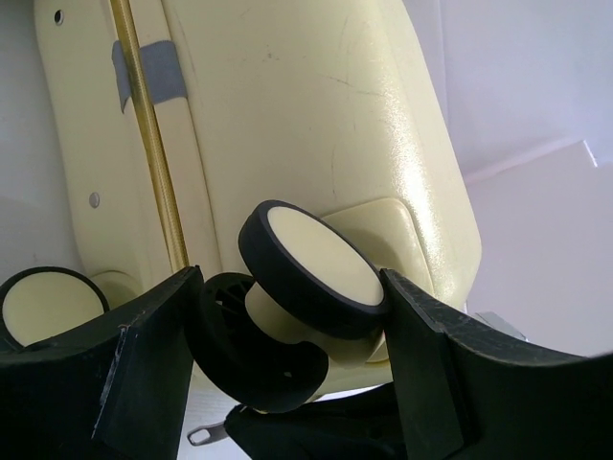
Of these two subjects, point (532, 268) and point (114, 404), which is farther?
point (532, 268)

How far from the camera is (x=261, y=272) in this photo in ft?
0.378

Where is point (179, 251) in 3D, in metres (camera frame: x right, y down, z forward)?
(-0.073, 0.009, 0.211)

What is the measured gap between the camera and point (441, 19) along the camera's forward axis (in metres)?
0.614

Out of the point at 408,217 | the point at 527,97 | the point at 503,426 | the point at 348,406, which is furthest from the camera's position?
the point at 527,97

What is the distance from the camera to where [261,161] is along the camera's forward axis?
0.193 m

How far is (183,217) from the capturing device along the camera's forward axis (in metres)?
0.210

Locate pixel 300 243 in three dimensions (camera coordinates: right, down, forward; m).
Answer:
(-0.003, 0.003, 0.124)

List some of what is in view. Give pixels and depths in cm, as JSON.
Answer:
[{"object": "caster wheel", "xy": [311, 267], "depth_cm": 11.6}, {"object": "luggage", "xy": [316, 105], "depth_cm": 18.7}]

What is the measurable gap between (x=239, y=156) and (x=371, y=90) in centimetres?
7.5

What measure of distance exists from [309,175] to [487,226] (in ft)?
3.027

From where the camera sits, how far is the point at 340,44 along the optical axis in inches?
7.46

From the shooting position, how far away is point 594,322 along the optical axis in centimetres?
80.8

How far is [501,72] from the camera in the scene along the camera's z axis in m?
0.719

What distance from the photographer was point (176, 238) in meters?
0.211

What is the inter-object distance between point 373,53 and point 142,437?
190 millimetres

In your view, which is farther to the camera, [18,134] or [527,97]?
[527,97]

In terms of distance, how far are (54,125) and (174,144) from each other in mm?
123
